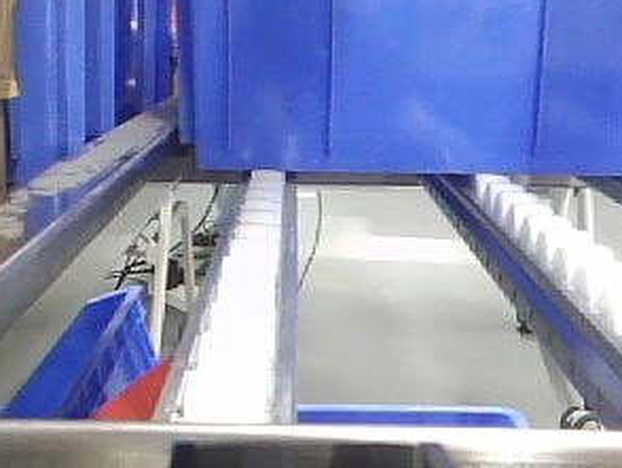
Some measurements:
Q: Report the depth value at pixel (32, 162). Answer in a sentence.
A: That's 618 millimeters.
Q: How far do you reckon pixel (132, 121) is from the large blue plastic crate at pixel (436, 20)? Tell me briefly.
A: Close to 273 millimeters.
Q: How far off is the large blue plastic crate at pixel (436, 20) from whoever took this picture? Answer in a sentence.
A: The large blue plastic crate at pixel (436, 20) sits about 669 millimeters away.
